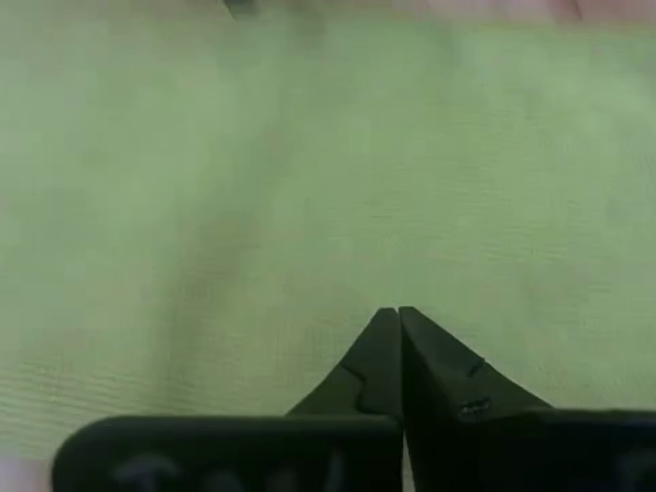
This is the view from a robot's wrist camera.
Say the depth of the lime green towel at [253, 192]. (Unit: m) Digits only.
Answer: 0.140
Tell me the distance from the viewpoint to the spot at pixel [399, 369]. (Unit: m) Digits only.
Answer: 0.073
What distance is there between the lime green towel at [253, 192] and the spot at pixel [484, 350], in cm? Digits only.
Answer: 8.3
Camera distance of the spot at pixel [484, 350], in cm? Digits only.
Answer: 12.2
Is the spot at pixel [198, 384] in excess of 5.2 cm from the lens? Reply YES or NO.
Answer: YES
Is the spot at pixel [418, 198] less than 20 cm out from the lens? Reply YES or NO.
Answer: YES
